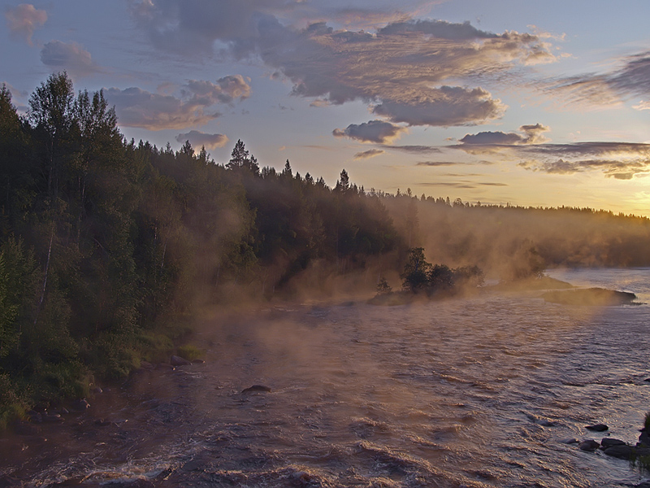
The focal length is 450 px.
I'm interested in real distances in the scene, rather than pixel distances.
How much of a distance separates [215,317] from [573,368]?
3452 centimetres

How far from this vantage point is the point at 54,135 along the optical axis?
1049 inches

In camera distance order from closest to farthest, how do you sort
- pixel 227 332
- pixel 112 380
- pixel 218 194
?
pixel 112 380, pixel 227 332, pixel 218 194

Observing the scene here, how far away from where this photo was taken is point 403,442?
1809 centimetres

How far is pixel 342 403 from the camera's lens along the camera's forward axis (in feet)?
73.5

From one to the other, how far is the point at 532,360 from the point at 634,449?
14.5m

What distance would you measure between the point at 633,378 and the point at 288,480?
22.7 m

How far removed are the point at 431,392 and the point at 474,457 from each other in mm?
7250

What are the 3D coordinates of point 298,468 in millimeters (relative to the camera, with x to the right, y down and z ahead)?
(-925, 7873, 15852)

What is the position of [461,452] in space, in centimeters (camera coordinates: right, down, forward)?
(519, 795, 1725)

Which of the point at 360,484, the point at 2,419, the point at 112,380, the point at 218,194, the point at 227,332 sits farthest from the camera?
the point at 218,194

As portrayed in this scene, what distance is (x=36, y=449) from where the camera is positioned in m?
17.0

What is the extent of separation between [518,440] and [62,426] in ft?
62.4

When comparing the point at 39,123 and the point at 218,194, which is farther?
the point at 218,194

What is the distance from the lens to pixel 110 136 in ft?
96.5

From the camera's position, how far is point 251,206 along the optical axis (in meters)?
69.9

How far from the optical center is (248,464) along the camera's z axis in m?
16.2

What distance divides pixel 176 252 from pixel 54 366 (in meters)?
16.7

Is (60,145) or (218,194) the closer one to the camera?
(60,145)

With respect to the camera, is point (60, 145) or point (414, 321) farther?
point (414, 321)

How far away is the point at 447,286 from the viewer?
71125 mm

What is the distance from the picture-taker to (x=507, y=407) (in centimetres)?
2203

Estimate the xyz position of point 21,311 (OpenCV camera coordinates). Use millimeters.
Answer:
(-14602, 3225, 21766)
